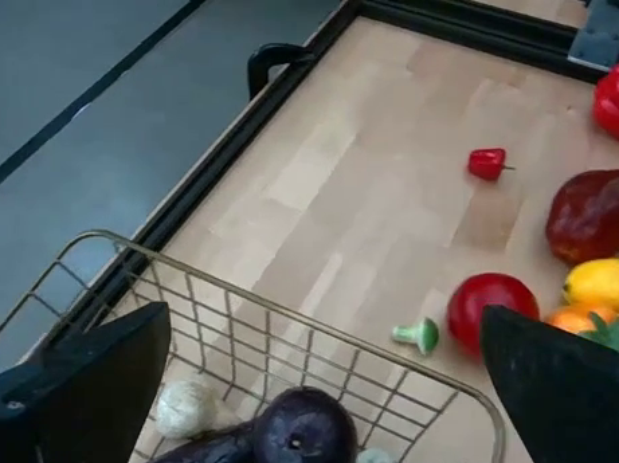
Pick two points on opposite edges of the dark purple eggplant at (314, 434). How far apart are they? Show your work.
Physical size ≈ 6.5 cm
Endpoints: (254, 434), (356, 434)
Apparent size = 356 - 254 = 102 px
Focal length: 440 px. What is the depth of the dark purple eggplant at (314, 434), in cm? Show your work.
Depth = focal length · physical size / apparent size = 440 · 6.5 / 102 = 28.0 cm
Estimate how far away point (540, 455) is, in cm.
8.6
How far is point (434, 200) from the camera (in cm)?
44.8
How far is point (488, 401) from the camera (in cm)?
22.4
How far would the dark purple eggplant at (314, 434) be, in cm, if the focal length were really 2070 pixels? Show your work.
Depth = focal length · physical size / apparent size = 2070 · 6.5 / 102 = 131.9 cm
